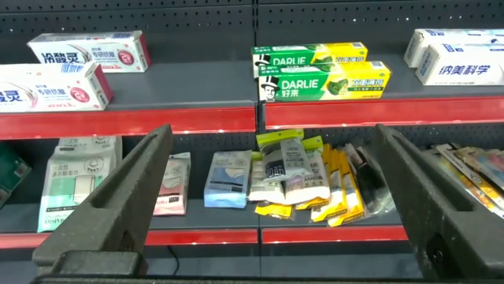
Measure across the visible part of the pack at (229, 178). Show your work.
Actual size ~ 11.9 cm
Edges: (208, 176), (248, 180)
Size in the image = sqrt((248 - 208)**2 + (180 - 176)**2) = 40 px
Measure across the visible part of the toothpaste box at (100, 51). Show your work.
Actual size ~ 19.7 cm
Edges: (34, 51), (146, 51)
Size in the image = 146 - 34 = 112 px
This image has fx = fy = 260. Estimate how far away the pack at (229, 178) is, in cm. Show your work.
Depth = focal length * actual size / size in the image = 260 * 11.9 / 40 = 77.3 cm
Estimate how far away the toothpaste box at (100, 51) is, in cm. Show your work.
Depth = focal length * actual size / size in the image = 260 * 19.7 / 112 = 45.7 cm
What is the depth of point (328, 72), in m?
0.372
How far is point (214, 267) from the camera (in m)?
1.008
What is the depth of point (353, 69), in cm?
37.6
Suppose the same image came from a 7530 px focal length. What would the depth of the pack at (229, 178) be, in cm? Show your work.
Depth = focal length * actual size / size in the image = 7530 * 11.9 / 40 = 2240.2 cm
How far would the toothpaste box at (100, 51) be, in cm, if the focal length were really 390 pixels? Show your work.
Depth = focal length * actual size / size in the image = 390 * 19.7 / 112 = 68.6 cm
